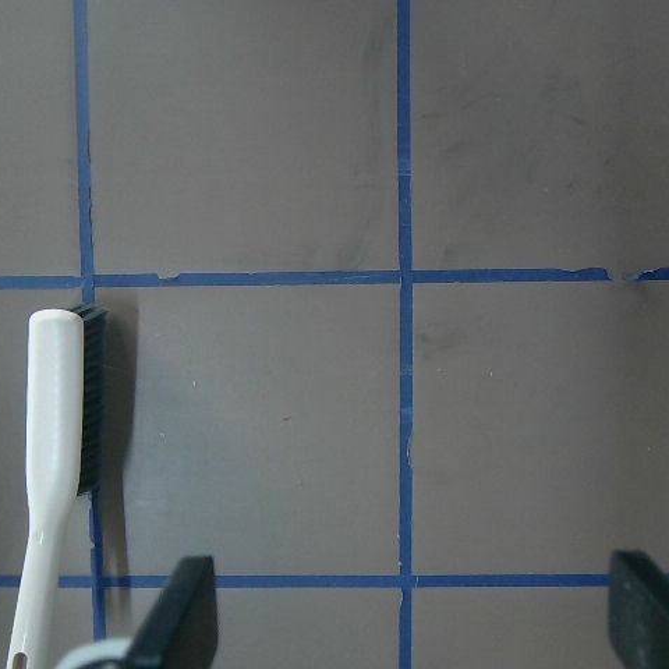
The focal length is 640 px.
- gripper-frame up/down to the white brush handle seen at (56, 331) (inches; positive means down): -1.3
- the white brush handle seen at (56, 331) lateral offset (inches; use signs: + is right): -8.7
- the white brush handle seen at (56, 331) distance along gripper axis (inches): 11.3
